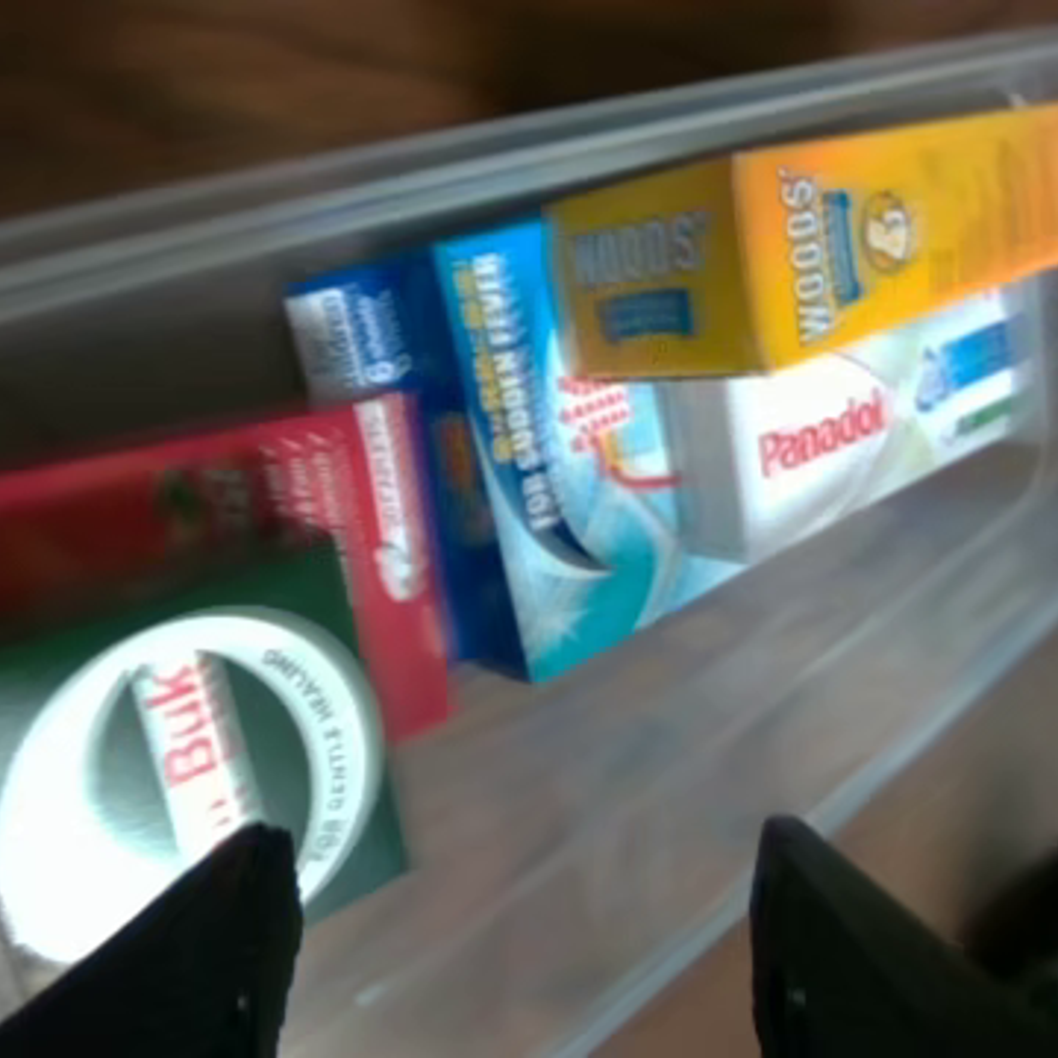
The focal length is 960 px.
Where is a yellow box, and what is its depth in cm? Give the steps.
Location: (759, 254)
Opposite edges: (819, 142), (852, 339)
Size in the image = √((852 − 819)² + (339 − 142)²) = 200 px
Actual size ≈ 3.8 cm
Distance = focal length × actual size / size in the image = 960 × 3.8 / 200 = 18.2 cm
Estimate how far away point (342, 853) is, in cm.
16.1
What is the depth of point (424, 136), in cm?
22.3
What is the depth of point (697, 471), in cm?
23.3
